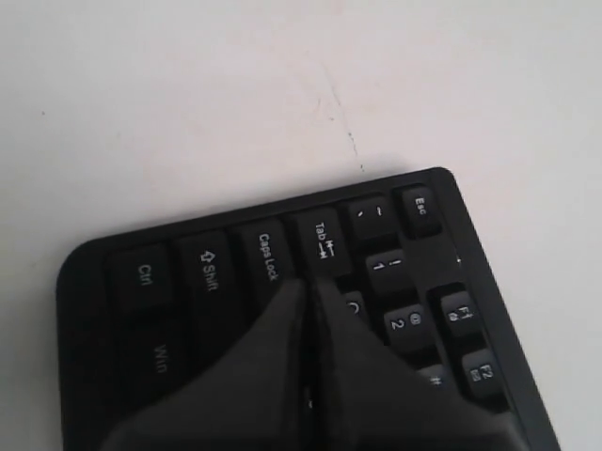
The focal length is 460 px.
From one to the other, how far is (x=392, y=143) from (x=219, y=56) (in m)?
0.081

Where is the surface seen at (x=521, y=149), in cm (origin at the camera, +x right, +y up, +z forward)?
(10.0, 2.5, 21.1)

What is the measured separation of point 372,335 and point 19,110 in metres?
0.153

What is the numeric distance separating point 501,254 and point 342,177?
0.239ft

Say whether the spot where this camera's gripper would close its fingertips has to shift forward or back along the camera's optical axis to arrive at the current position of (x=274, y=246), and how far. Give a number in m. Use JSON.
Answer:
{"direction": "forward", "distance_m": 0.029}

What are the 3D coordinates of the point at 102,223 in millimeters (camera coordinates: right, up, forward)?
(-69, -6, 162)

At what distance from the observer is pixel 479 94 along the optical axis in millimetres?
216

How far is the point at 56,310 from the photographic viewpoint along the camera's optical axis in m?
0.141

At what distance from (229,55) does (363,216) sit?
9.2 centimetres

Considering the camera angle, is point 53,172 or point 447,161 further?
point 447,161

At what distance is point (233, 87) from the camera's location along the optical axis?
19.1 centimetres

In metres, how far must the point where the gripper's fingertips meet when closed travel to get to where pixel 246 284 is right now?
0.032

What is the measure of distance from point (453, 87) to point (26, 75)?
0.177 metres

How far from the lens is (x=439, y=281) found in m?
0.158

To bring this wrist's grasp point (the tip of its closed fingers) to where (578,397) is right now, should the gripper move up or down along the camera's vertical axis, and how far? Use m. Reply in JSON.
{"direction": "down", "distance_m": 0.039}

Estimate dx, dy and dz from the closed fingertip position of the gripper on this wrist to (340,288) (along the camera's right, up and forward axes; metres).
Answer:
(0.011, 0.007, 0.030)

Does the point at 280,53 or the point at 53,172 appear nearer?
the point at 53,172

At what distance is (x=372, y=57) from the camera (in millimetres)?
210

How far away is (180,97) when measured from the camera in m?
0.184

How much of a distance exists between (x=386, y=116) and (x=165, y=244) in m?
0.110

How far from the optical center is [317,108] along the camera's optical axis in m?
0.196

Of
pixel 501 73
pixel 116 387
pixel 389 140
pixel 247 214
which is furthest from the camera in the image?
pixel 501 73

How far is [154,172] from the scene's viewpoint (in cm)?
17.2

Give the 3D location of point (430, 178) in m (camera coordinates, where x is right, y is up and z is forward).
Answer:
(0.048, 0.010, 0.171)

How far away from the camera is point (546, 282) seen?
19.1 cm

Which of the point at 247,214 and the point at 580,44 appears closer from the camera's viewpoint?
the point at 247,214

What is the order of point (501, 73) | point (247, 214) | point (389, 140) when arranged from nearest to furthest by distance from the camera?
point (247, 214) → point (389, 140) → point (501, 73)
